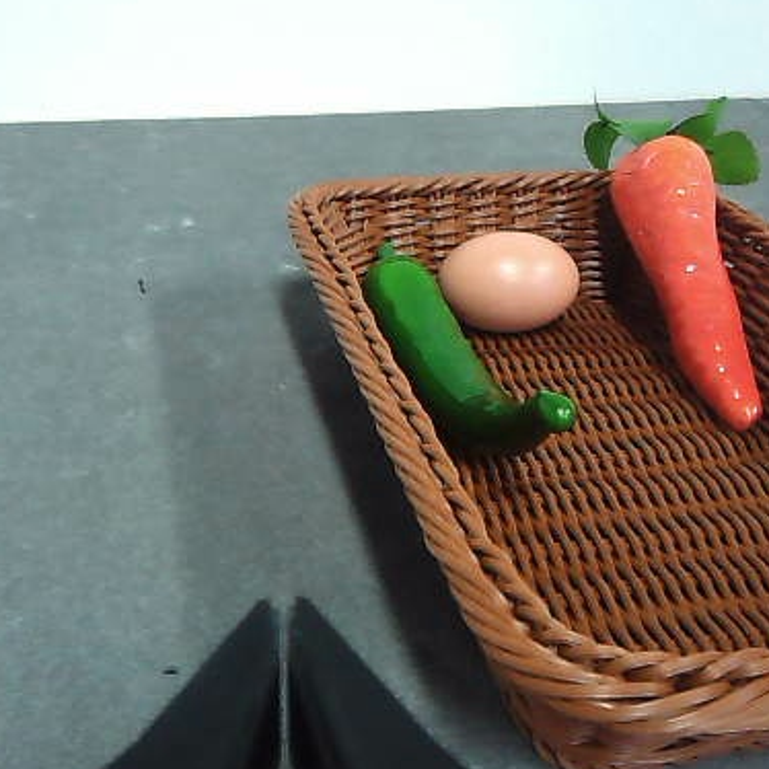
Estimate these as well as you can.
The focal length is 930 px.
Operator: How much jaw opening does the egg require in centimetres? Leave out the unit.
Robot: 5.9
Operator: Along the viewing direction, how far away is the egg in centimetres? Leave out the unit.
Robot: 38.8
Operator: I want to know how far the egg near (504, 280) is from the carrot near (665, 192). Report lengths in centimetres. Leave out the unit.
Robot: 7.6
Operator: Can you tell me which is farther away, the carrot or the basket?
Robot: carrot
